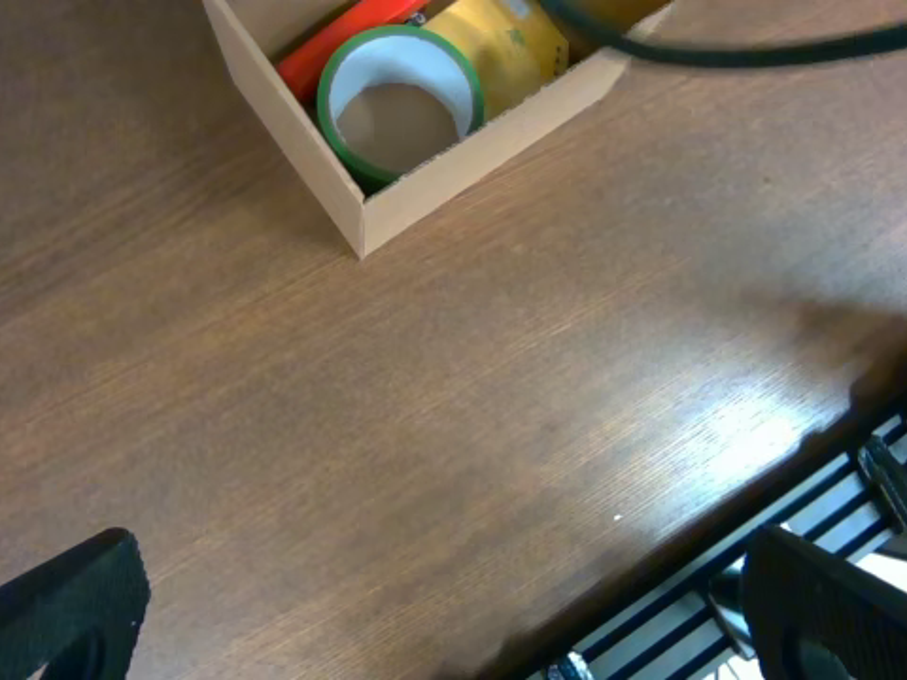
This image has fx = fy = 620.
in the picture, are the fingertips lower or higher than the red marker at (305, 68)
Lower.
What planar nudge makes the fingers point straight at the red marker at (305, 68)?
Left: 3.2 in / up: 2.3 in.
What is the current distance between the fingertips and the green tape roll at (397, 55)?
12.7 in.
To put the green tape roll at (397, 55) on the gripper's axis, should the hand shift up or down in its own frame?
Up.
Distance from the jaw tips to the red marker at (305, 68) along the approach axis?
12.0 in.
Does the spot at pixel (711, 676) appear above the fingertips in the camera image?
No.
